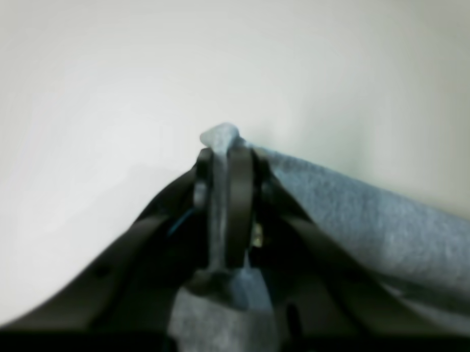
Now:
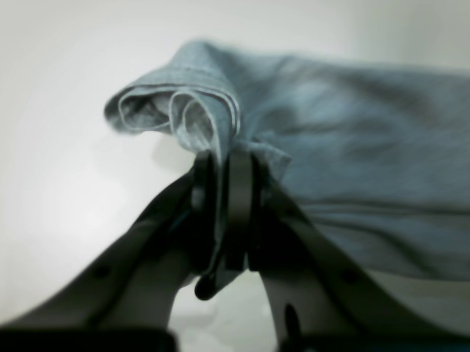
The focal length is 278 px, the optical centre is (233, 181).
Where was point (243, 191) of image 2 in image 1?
moved
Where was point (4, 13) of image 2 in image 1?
[6, 120]
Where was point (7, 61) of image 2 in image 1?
out of view
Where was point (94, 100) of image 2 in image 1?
[78, 251]
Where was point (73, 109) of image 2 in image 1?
[46, 257]
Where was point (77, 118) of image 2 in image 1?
[48, 269]
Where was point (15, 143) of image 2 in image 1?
out of view
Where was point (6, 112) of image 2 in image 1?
out of view
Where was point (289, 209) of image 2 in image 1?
on the gripper
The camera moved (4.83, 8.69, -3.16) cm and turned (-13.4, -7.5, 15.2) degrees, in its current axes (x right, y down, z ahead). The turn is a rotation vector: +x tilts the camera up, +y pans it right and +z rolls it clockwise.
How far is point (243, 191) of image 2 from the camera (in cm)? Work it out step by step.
In image 1: it moved, so can't triangulate
Estimated depth ≈ 9.4 cm
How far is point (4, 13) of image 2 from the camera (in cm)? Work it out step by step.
In image 1: (6, 120)
Lens distortion: too large to triangulate
Estimated depth ≈ 21.0 cm
